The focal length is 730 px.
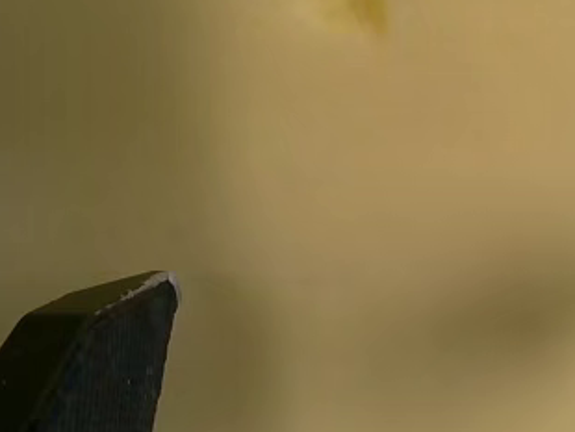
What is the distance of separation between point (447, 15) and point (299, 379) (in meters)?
0.06

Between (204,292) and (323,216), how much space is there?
23mm

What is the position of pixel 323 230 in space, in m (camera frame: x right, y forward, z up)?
(0.006, 0.114, -0.002)

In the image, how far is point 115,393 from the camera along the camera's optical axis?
80 mm

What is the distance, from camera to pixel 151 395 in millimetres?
93

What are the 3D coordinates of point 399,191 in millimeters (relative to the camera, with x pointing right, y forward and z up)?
(17, 112, 4)

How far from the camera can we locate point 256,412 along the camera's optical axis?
12.6 centimetres

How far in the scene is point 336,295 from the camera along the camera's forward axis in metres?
0.12

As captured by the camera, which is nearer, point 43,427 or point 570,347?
point 43,427

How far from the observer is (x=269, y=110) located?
0.11 meters

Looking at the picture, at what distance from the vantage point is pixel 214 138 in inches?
4.28

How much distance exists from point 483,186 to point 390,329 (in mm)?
28

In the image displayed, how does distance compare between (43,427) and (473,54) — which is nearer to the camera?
(43,427)

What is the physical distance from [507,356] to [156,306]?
0.06 meters

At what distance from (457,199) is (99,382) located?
0.06m

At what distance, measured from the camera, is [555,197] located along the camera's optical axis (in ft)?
0.37

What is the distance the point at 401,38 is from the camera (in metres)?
0.10

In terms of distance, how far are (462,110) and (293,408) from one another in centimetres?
5.8

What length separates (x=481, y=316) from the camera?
0.391 ft

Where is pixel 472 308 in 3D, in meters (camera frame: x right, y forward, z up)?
(0.031, 0.119, -0.015)

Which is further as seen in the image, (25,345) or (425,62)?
(425,62)
